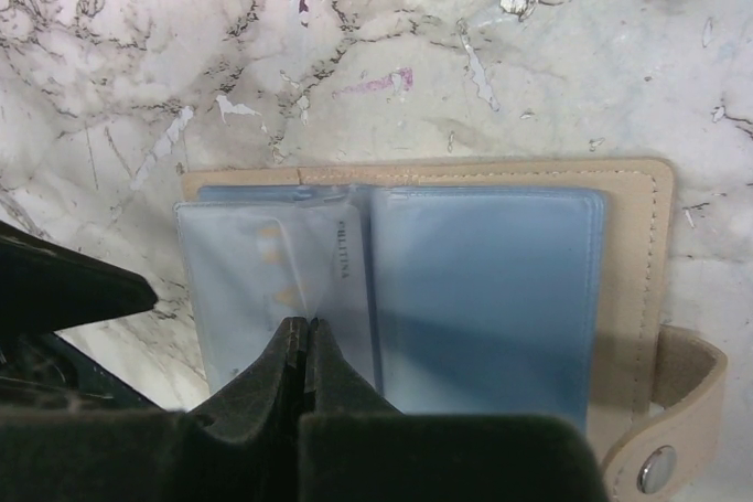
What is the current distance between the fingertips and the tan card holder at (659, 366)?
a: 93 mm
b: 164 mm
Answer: a
